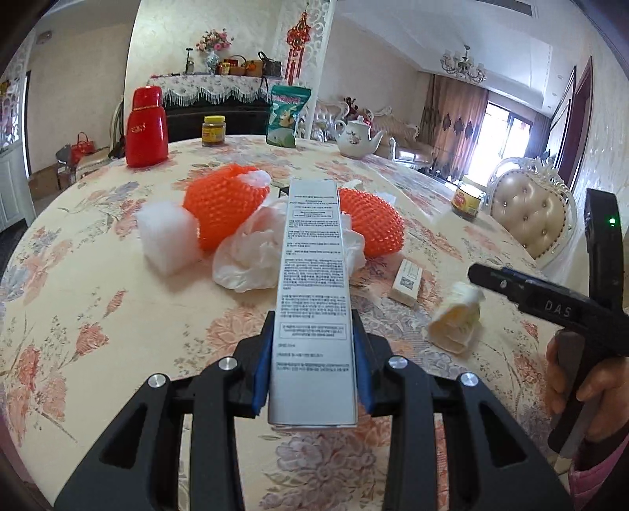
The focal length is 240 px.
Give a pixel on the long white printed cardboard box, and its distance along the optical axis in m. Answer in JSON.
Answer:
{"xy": [313, 275], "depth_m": 0.115}

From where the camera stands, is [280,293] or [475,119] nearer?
[280,293]

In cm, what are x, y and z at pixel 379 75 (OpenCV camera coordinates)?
(121.0, -339.2, 341.4)

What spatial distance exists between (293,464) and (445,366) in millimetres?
163

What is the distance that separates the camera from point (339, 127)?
125.53 inches

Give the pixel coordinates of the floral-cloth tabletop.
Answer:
(98, 299)

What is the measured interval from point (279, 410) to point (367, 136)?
36.12 inches

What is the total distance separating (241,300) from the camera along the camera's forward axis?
226 millimetres

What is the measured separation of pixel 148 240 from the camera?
218 mm

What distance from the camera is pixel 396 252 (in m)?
0.323

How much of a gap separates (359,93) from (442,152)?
2.292 metres

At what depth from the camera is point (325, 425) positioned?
0.074 metres

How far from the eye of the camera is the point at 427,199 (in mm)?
618

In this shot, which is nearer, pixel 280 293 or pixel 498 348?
pixel 280 293

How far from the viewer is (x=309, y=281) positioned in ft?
0.372

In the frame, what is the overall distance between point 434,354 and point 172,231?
28.9 centimetres

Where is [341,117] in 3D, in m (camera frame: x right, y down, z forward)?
(0.416, -2.119, 3.176)

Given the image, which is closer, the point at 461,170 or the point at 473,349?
the point at 473,349

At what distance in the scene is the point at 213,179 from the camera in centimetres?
21.3
